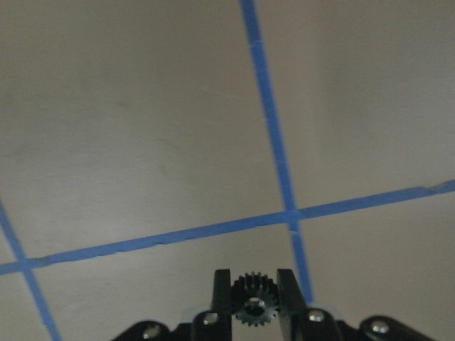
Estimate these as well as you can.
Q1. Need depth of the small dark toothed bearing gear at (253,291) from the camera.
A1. 13.5 centimetres

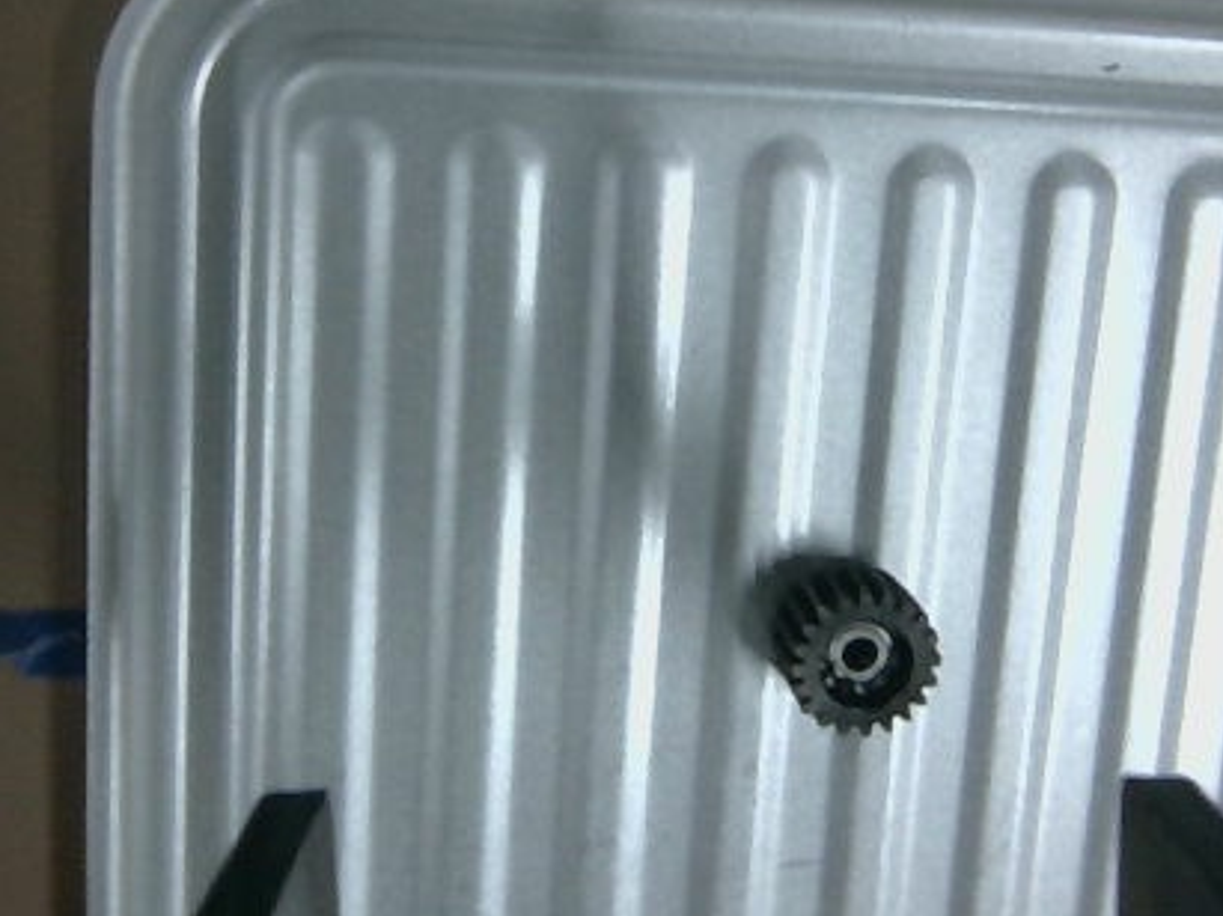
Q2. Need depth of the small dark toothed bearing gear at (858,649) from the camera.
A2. 19.7 centimetres

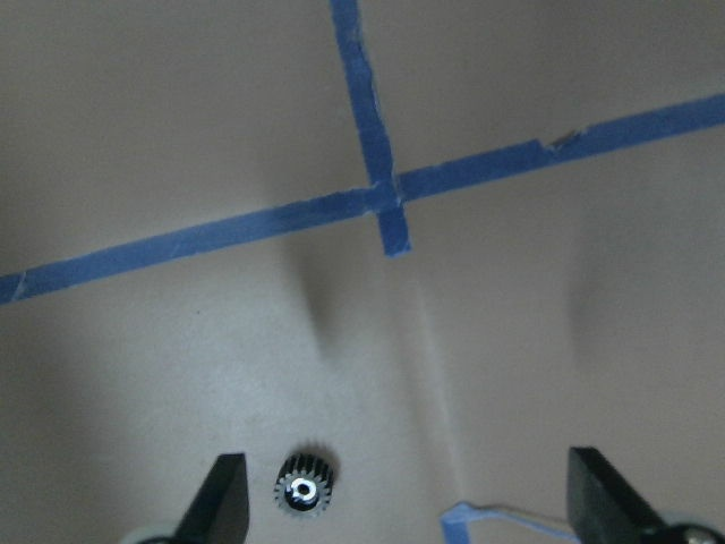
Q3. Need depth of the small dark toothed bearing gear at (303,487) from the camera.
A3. 20.3 centimetres

